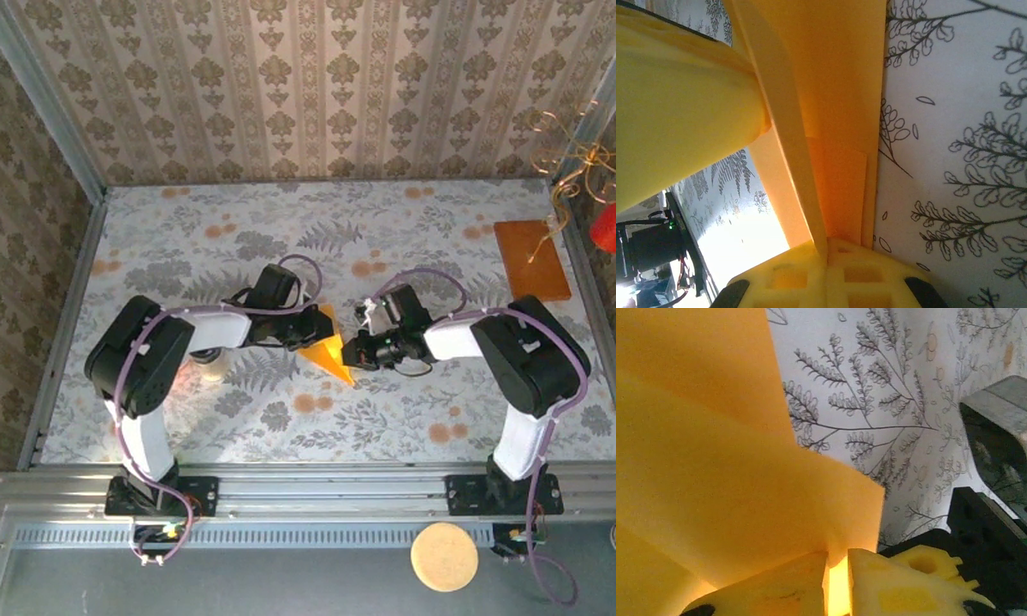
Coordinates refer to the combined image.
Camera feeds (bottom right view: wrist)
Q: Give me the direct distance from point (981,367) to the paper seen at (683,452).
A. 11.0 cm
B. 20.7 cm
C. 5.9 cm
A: B
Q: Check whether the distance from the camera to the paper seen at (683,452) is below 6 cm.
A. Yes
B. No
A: B
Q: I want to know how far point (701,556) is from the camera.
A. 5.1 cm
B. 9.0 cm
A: B
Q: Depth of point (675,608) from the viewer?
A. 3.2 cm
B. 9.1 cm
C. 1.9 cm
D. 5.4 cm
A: B
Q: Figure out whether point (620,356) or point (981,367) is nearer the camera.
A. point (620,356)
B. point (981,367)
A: A
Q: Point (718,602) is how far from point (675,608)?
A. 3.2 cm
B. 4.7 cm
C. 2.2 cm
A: A
